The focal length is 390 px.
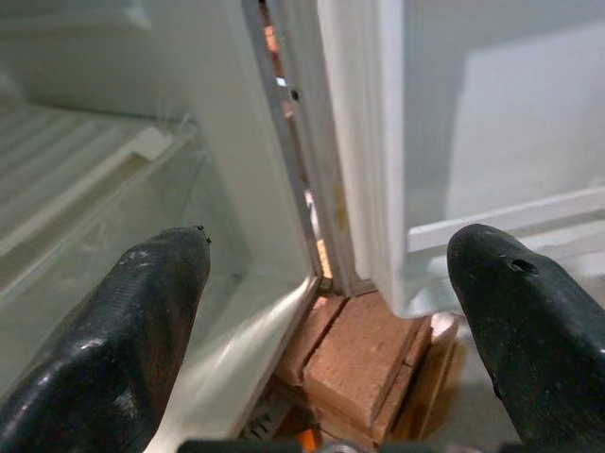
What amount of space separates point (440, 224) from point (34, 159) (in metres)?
0.342

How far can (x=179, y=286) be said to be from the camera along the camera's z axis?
0.079 metres

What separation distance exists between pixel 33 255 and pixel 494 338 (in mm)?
301

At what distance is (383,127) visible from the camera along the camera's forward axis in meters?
0.234

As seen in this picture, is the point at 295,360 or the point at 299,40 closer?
the point at 299,40

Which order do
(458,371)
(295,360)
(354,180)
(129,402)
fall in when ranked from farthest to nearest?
(458,371), (295,360), (354,180), (129,402)

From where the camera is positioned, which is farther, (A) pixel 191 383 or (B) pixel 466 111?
(A) pixel 191 383

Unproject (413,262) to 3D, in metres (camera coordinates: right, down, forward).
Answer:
(0.091, 0.031, 0.328)

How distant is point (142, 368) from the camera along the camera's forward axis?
64 mm

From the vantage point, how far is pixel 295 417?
59.1 centimetres

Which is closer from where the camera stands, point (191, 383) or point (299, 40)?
point (299, 40)

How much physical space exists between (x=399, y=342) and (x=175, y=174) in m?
0.323

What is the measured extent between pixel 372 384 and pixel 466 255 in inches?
15.17

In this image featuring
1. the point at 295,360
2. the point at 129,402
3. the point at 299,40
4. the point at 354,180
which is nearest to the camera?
the point at 129,402

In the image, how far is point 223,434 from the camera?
37.1 centimetres

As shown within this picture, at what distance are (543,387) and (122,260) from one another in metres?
0.080

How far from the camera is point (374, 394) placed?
16.85 inches

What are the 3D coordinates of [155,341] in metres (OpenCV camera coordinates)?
(-0.027, 0.021, 0.068)

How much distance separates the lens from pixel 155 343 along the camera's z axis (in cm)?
6.8

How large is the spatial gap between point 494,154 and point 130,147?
32.0cm

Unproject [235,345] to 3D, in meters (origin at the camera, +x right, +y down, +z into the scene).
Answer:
(-0.079, 0.135, 0.433)

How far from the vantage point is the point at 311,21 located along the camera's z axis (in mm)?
265

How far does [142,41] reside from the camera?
329 mm
